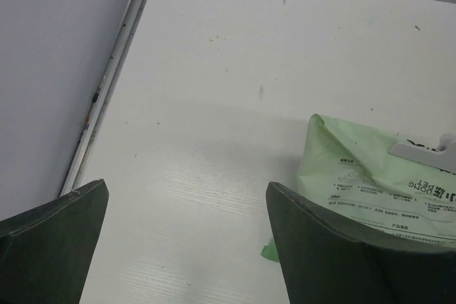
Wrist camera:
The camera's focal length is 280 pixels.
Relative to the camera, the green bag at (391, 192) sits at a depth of 35 centimetres.
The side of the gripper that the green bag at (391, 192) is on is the right.
